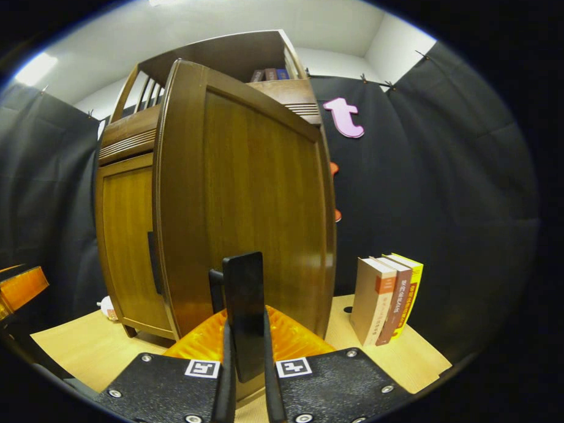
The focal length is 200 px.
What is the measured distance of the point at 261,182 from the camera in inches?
8.78

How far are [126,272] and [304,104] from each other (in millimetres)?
610

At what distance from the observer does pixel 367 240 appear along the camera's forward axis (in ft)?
3.012

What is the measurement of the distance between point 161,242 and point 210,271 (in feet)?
0.177

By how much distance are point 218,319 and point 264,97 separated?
11.80 inches

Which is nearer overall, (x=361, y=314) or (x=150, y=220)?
(x=150, y=220)

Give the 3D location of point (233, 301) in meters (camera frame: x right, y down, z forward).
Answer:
(-0.028, 0.063, 0.106)

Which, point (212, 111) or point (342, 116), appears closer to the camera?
point (212, 111)

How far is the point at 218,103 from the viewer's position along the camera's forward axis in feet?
0.569

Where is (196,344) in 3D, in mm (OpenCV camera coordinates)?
(-43, 84, 77)

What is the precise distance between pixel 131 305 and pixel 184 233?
1.543 feet

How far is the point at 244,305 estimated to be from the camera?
113mm

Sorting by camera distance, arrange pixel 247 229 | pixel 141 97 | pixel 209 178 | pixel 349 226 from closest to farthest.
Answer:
pixel 209 178, pixel 247 229, pixel 141 97, pixel 349 226

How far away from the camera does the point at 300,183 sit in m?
0.298

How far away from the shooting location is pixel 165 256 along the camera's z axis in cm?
12.1

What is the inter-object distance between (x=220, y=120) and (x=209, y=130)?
0.023 m

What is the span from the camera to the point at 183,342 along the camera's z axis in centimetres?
7.6

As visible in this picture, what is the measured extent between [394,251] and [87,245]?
1786mm

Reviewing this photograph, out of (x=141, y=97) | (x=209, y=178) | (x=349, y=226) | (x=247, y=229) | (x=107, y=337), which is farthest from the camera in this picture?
(x=349, y=226)

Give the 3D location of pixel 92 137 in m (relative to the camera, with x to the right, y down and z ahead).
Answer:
(-1.330, -0.652, 0.812)

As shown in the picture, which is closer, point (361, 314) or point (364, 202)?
point (361, 314)

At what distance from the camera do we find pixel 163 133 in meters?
0.121

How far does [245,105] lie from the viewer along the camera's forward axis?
20.7 centimetres
